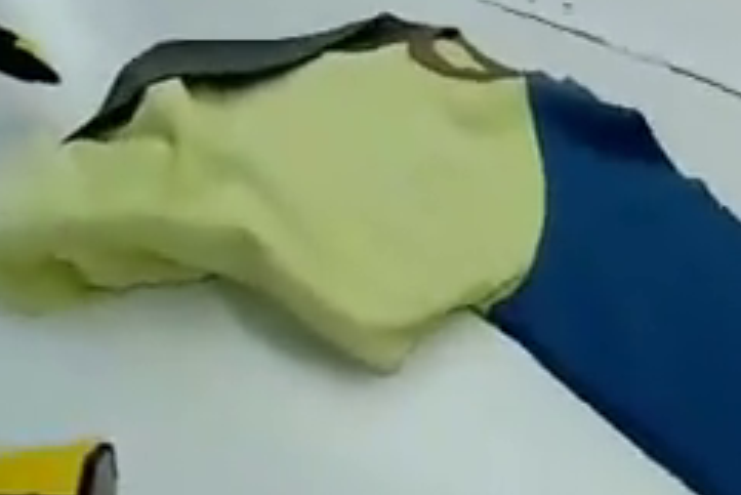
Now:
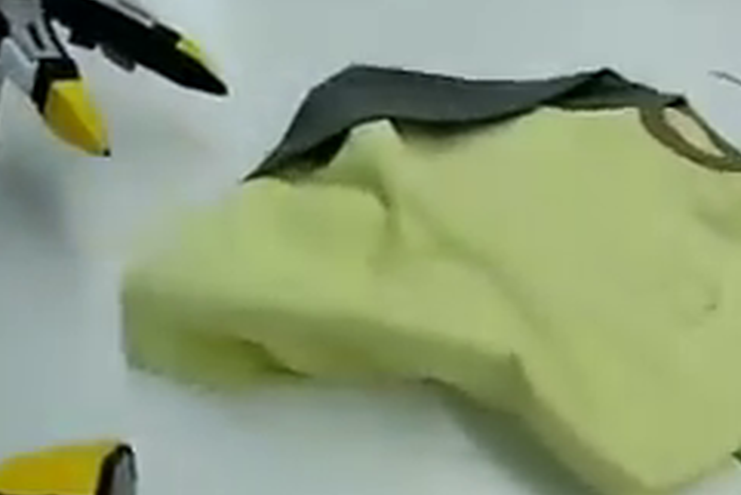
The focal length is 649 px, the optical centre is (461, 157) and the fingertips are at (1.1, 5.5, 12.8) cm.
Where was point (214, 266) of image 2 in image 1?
[32, 213]
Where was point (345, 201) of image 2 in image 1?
[140, 147]
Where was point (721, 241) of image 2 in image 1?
[472, 138]
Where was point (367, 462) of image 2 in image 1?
[160, 353]
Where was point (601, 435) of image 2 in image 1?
[354, 308]
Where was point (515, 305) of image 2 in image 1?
[282, 214]
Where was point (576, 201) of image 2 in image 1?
[344, 124]
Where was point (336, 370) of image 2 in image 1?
[135, 285]
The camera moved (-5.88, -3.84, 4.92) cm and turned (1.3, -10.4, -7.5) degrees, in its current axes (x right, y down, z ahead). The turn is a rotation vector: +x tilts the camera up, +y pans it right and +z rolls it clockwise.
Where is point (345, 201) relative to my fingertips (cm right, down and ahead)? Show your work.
Match in image 1: (140, 147)
Lens distortion: too large to triangulate
Depth by eye ≈ 31.7 cm
Right of the camera = (x - centre x) × depth / focal length = (345 - 461) × 31.7 / 649 = -5.7 cm
Down from the camera = (y - centre y) × depth / focal length = (201 - 157) × 31.7 / 649 = 2.1 cm
From the fingertips = (right, down, depth) - fingertips = (-5.7, 2.1, 31.7) - (1.1, 5.5, 12.8) = (-6.8, -3.4, 18.9) cm
Between the fingers? no
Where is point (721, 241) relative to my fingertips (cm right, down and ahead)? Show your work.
Match in image 1: (472, 138)
Lens distortion: too large to triangulate
Depth by eye ≈ 31.8 cm
Right of the camera ≈ 13.5 cm
Down from the camera ≈ 4.4 cm
From the fingertips = (right, down, depth) - fingertips = (13.5, 4.4, 31.8) - (1.1, 5.5, 12.8) = (12.4, -1.1, 19.0) cm
Between the fingers? no
